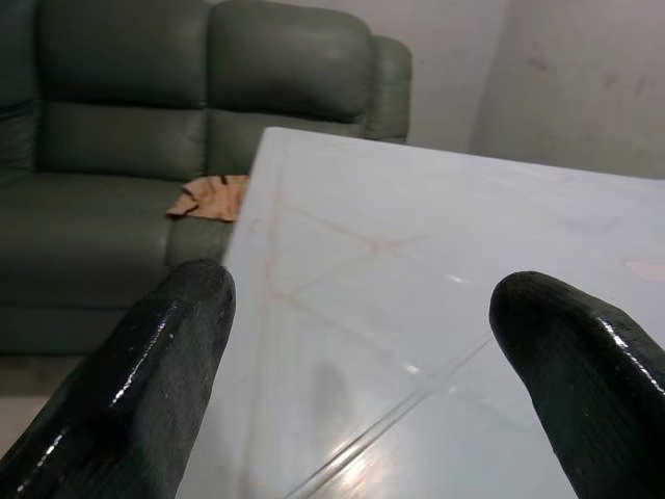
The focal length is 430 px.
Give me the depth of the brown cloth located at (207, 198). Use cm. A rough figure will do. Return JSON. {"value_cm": 101}
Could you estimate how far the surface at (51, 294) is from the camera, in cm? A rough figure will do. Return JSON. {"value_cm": 88}
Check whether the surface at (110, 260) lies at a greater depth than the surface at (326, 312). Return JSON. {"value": true}
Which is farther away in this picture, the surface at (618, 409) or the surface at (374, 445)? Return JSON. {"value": "surface at (374, 445)"}
